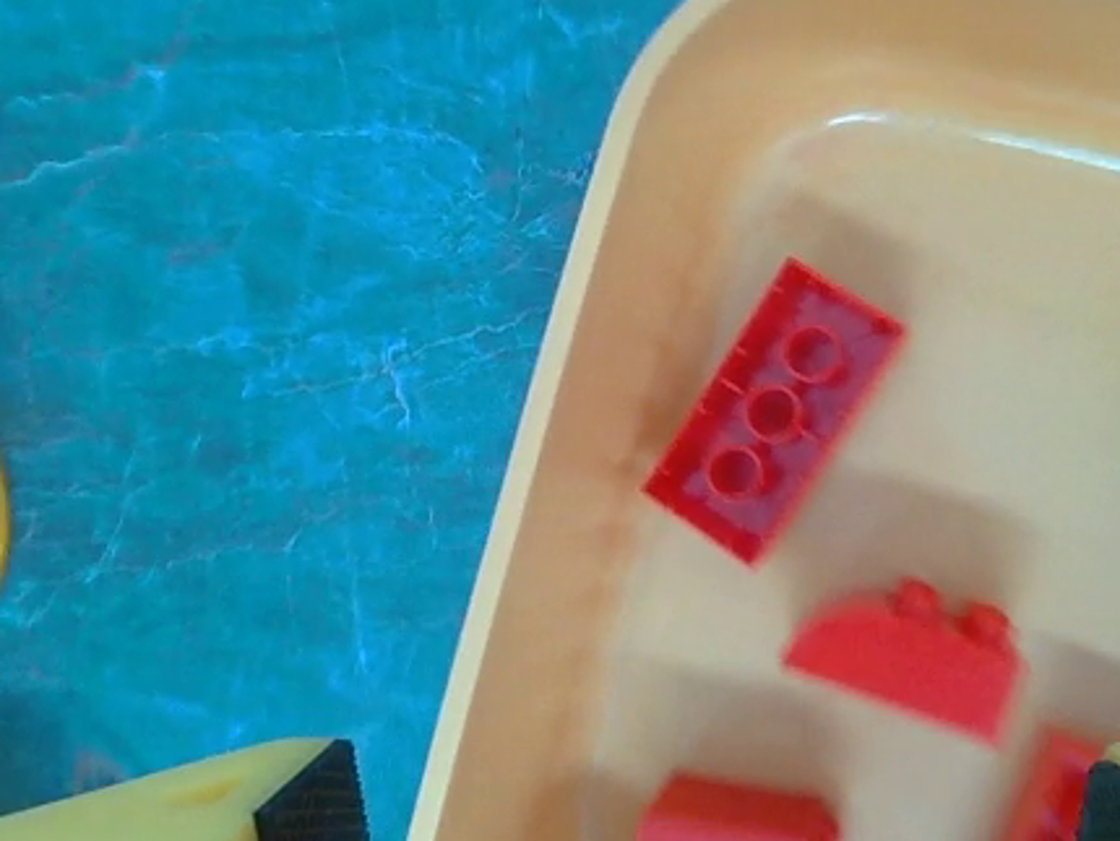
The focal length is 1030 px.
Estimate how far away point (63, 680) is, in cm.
28.8
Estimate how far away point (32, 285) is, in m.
0.296
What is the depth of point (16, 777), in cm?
28.9
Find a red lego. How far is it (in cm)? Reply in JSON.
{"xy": [808, 358], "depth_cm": 23.2}
